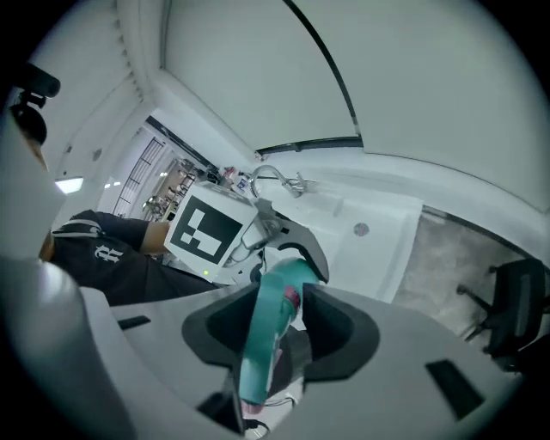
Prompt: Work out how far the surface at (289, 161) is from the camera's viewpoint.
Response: 1.567 m.

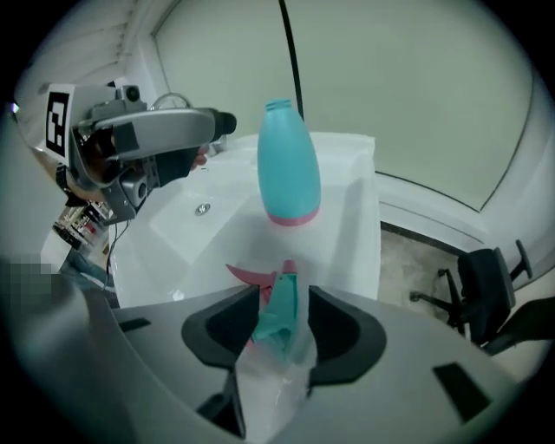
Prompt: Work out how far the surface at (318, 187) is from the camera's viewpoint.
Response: 0.173 m.

